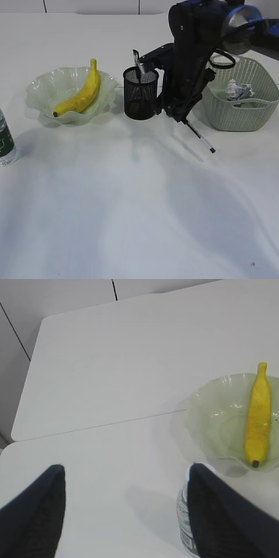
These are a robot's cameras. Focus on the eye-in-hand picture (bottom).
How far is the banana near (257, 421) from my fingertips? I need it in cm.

43.9

